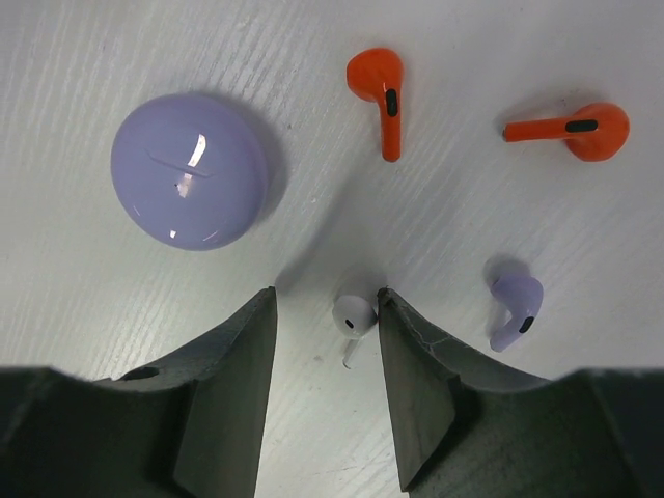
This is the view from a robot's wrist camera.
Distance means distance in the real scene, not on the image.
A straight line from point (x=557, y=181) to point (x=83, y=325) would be 7 inches long.
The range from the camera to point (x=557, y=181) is 5 inches.
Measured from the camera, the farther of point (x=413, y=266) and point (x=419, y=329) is point (x=413, y=266).
